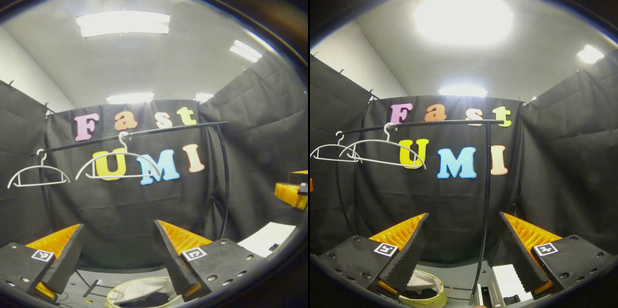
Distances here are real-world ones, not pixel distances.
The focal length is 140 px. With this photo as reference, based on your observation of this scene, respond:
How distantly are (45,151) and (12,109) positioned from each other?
0.761 m

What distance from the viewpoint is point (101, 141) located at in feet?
1.901

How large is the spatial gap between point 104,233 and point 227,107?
1.885 meters

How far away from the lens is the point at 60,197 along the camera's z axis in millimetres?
938

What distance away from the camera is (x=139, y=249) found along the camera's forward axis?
958 millimetres

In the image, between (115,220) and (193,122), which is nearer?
(115,220)

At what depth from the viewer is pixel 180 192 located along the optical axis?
1168mm

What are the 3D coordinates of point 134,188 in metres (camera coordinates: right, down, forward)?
(-0.154, 0.328, 1.106)

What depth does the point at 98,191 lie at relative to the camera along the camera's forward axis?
1038 mm

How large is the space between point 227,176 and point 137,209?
30.59 inches

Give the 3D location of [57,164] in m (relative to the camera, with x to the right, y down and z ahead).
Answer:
(-0.910, 0.116, 1.065)

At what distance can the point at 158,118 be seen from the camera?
55.26 inches

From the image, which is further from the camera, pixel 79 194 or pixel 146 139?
pixel 146 139

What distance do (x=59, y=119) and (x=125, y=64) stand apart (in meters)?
1.682

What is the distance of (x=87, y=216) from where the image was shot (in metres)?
0.949

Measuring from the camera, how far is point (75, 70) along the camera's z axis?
5.652 feet

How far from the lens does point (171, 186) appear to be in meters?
1.167

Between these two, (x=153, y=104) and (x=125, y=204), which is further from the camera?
(x=153, y=104)

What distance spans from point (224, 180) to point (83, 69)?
2.783 metres

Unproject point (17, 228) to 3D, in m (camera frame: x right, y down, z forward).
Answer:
(-0.888, 0.618, 0.446)

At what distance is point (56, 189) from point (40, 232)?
492 millimetres

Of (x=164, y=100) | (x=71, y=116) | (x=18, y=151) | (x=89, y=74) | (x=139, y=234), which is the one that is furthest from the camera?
(x=89, y=74)

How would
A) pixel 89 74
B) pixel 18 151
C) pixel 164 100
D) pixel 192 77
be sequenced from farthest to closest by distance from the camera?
pixel 192 77 > pixel 89 74 > pixel 164 100 > pixel 18 151
